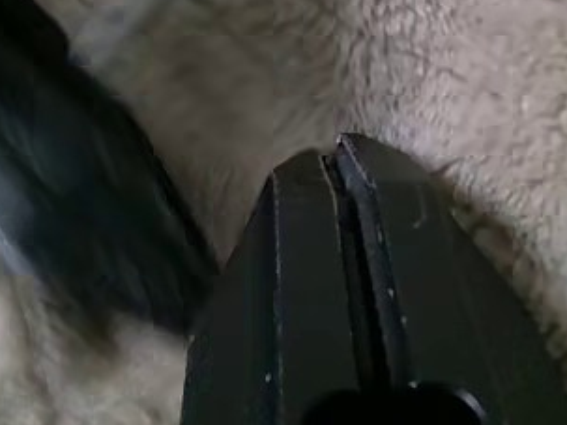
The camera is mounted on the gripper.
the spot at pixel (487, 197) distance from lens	8.7 cm
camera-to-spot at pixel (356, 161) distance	8.5 cm
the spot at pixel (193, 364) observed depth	6.6 cm
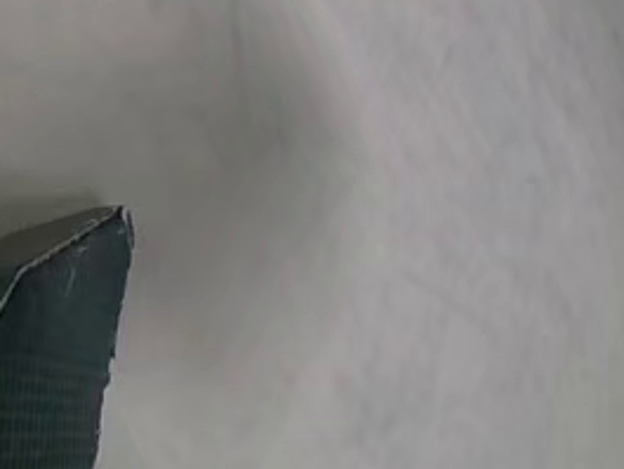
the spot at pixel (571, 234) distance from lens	20.8 cm
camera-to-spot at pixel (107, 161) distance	10.2 cm
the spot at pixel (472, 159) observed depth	17.4 cm
